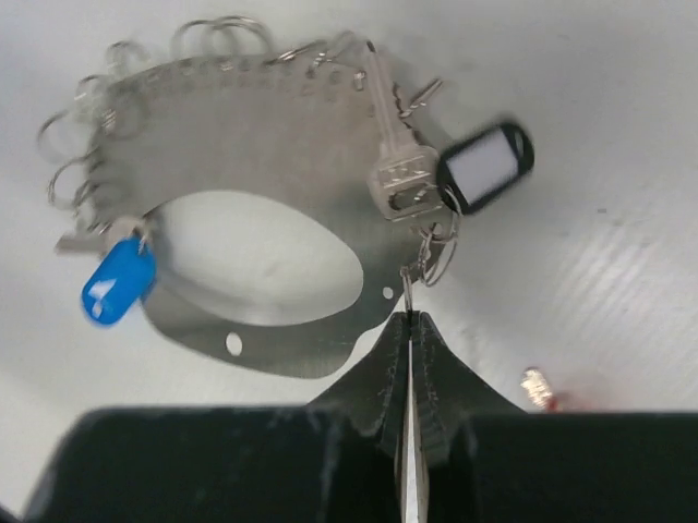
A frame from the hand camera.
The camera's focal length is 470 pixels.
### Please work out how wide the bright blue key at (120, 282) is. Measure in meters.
0.020

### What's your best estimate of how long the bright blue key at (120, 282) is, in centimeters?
3.4

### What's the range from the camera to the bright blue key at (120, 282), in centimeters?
19.4

